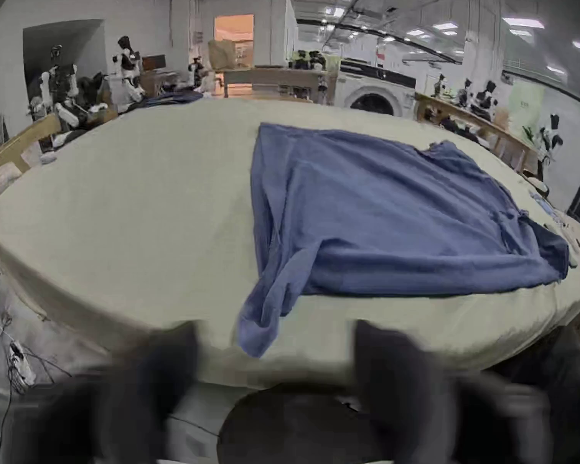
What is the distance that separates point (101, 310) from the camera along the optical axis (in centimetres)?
13.8

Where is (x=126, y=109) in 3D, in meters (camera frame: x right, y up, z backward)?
(-2.497, 1.896, -2.371)

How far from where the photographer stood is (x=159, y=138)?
428mm

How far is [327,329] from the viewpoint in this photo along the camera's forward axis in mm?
160

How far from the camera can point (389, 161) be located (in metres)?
0.396

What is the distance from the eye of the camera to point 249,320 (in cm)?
15.5

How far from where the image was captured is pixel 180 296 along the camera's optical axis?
16.4 cm

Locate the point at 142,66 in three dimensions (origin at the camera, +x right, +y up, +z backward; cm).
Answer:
(-310.8, 358.9, -305.7)

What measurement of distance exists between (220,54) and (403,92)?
1323 millimetres

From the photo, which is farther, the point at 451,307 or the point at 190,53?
the point at 190,53

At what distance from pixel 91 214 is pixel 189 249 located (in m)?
0.178

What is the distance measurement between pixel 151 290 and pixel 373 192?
0.303 m

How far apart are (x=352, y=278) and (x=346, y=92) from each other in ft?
4.931

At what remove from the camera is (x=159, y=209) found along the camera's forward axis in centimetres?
24.1

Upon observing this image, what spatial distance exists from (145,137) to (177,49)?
19.833 feet

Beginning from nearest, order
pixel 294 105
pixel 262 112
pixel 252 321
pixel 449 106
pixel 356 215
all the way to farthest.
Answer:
pixel 252 321, pixel 356 215, pixel 262 112, pixel 294 105, pixel 449 106

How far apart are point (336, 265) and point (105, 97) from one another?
5.155m

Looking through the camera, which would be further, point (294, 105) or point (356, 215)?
point (294, 105)

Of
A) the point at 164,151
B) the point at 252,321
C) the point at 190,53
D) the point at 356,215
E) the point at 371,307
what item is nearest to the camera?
the point at 252,321

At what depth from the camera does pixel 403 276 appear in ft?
0.631

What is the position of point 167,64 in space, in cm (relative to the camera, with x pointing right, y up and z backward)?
(-311.1, 439.1, -394.6)

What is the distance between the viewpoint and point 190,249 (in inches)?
7.94

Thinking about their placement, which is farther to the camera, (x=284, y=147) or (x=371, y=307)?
(x=284, y=147)
